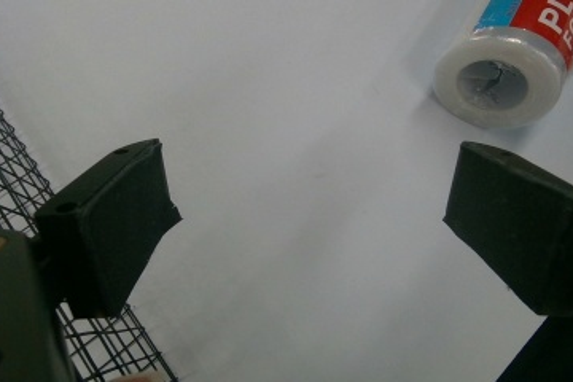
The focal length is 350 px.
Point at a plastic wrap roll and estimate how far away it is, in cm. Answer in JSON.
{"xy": [492, 80], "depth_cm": 19.0}
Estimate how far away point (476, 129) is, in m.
0.206
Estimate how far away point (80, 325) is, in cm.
15.5
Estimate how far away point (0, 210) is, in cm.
16.6
